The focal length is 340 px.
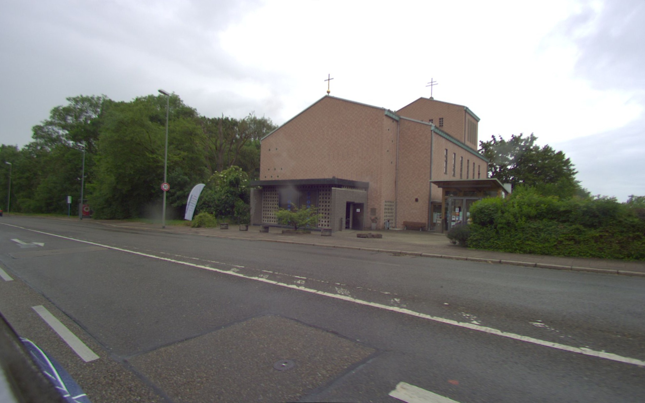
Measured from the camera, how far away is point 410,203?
2866 centimetres

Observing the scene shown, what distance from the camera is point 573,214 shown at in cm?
1170

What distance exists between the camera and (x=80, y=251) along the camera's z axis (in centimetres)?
1124

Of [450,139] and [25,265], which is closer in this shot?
[25,265]

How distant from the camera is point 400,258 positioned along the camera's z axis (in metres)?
10.8

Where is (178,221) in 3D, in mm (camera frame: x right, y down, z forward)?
(-12608, 1895, 30465)

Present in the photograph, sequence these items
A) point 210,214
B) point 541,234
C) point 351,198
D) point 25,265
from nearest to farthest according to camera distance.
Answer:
1. point 25,265
2. point 541,234
3. point 351,198
4. point 210,214

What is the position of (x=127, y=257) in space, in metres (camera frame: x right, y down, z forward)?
(-5.53, 1.61, 9.73)

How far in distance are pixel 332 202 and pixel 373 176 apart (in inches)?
210

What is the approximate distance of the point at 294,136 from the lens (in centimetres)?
3398

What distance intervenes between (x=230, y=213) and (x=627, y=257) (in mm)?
28622

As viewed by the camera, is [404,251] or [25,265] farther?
[404,251]

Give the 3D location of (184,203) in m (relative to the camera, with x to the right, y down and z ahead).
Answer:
(-13.15, 0.29, 33.12)

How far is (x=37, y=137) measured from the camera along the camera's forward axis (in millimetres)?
58305

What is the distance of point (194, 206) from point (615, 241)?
27911 mm

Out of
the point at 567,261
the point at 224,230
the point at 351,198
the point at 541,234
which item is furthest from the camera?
the point at 351,198

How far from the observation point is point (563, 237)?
11.5 metres

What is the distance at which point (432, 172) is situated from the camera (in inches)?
1120

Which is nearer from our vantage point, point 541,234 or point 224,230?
point 541,234

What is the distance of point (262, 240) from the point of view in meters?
17.3

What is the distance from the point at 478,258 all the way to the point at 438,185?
19810 mm

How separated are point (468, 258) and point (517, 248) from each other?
276 cm

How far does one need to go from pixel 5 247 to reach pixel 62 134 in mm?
63736
